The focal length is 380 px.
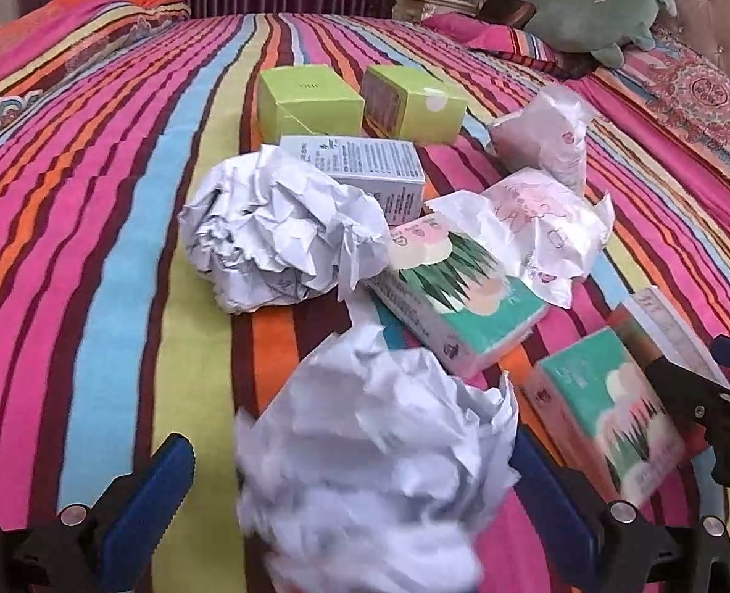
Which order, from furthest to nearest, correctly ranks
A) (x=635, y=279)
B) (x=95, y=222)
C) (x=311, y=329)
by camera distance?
(x=635, y=279), (x=95, y=222), (x=311, y=329)

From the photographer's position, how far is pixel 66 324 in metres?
0.130

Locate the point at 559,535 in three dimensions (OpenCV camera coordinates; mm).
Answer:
(46, 53, 66)

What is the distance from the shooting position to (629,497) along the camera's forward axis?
3.70 inches

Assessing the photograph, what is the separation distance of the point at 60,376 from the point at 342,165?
0.164 metres

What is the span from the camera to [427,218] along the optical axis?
173 mm

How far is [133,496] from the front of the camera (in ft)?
0.218

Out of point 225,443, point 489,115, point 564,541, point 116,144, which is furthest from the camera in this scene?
point 489,115

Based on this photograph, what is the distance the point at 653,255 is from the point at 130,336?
1.171 ft

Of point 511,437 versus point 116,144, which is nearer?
point 511,437

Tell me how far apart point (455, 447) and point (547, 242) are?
139mm

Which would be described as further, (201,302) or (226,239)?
(201,302)

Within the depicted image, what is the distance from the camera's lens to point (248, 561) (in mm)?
88

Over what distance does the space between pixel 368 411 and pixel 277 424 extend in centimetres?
2.4

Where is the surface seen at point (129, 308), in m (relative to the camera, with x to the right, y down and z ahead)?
(-0.101, 0.003, 0.142)

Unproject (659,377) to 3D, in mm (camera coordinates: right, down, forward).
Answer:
(129, 31, 125)

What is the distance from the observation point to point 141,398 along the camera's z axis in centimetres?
11.7

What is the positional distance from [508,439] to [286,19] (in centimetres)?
122.0

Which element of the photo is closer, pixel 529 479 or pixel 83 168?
pixel 529 479

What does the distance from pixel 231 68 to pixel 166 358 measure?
0.424 meters

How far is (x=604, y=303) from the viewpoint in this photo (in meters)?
0.190

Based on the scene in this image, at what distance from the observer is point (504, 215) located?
0.190 meters

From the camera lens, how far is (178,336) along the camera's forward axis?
137 millimetres
